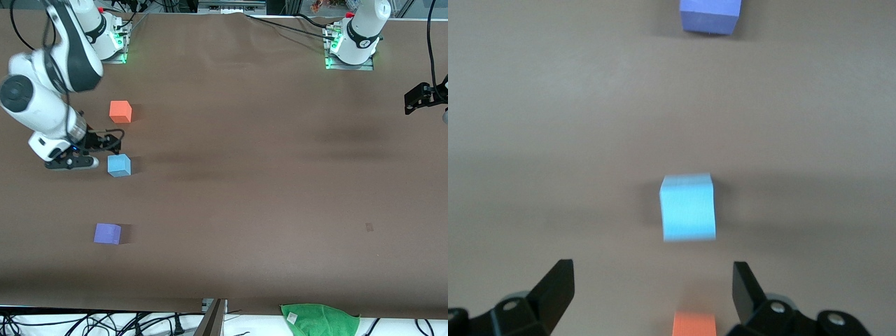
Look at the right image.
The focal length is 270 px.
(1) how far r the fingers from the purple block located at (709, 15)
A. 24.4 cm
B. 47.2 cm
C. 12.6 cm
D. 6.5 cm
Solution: A
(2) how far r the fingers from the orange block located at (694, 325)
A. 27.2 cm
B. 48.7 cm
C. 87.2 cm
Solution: A
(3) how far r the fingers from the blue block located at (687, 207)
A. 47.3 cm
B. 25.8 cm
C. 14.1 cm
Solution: C
